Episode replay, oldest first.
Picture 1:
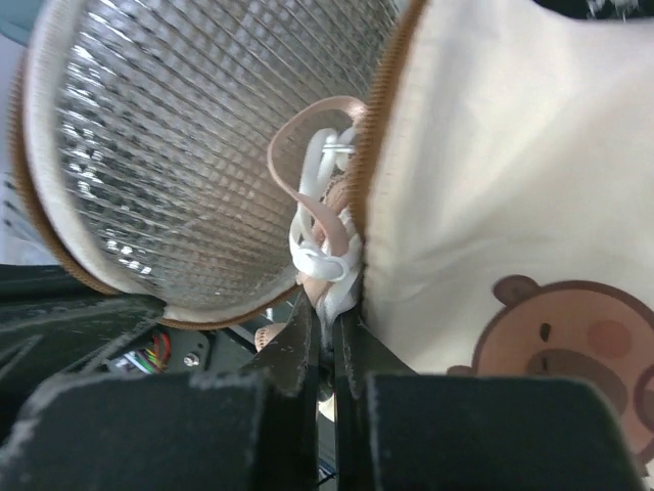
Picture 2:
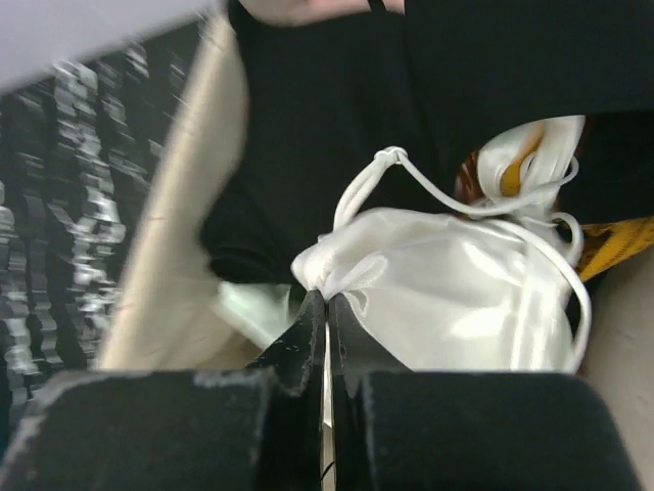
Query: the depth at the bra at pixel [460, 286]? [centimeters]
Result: Looking through the camera, the bra at pixel [460, 286] is about 16.9 centimetres away.
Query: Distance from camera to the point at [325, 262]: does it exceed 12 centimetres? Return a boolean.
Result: True
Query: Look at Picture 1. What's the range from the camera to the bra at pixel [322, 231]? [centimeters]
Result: The depth of the bra at pixel [322, 231] is 11.6 centimetres.
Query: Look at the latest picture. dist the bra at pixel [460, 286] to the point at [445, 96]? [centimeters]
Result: The direct distance between the bra at pixel [460, 286] and the point at [445, 96] works out to 8.5 centimetres.
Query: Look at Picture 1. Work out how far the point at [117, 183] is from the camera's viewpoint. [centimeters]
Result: From where the picture was taken, the point at [117, 183] is about 11.3 centimetres away.
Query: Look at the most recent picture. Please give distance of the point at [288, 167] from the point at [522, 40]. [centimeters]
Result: The Euclidean distance from the point at [288, 167] to the point at [522, 40] measures 12.4 centimetres.
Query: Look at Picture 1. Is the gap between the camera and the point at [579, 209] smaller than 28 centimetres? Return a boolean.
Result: True
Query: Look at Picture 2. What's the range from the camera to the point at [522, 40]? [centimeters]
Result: The point at [522, 40] is at a depth of 16.3 centimetres.
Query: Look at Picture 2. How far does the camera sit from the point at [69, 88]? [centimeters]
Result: The depth at the point at [69, 88] is 44.5 centimetres.
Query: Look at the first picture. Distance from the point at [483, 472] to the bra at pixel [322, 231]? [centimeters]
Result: A string stretched from the bra at pixel [322, 231] to the point at [483, 472] would measure 9.0 centimetres.
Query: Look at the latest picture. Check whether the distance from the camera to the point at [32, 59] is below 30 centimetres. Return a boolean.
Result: False
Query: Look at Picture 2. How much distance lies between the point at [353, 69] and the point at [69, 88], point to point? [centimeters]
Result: In the real scene, the point at [353, 69] and the point at [69, 88] are separated by 40.2 centimetres, point to point.
